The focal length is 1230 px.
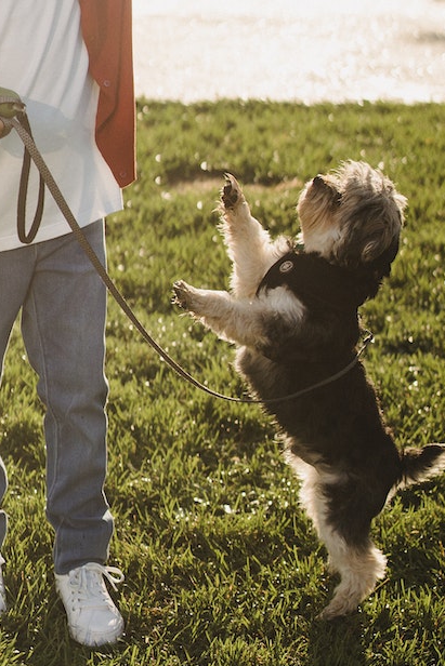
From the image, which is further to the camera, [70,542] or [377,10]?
[377,10]

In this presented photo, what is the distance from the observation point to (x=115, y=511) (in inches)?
155

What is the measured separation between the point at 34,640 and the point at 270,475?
112 centimetres

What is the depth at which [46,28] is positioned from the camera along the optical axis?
2.98 m

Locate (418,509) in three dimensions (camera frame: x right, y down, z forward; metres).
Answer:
(0.63, 0.57, 4.00)

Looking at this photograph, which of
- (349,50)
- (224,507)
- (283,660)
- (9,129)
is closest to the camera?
(9,129)

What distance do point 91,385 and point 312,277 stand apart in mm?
675

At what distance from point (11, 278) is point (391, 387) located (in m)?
2.06

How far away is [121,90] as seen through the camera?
318cm

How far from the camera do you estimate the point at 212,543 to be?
3768 millimetres

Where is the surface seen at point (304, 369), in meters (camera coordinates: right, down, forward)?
(0.23, 0.10, 3.44)

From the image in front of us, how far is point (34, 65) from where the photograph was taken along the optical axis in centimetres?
299

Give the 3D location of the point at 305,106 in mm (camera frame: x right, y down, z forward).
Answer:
(558, -1519, 8189)

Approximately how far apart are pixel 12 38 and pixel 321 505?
5.06 feet

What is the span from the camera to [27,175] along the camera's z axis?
2.95 meters

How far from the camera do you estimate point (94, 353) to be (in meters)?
3.22

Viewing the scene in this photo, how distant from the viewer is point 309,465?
3.60 m

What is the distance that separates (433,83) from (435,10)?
306 centimetres

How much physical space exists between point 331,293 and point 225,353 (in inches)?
63.3

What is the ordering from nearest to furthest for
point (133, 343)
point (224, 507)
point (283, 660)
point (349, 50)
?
point (283, 660)
point (224, 507)
point (133, 343)
point (349, 50)

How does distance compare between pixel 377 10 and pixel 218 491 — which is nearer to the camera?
pixel 218 491

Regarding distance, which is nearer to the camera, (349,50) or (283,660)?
(283,660)

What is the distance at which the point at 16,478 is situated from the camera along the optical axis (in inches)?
158
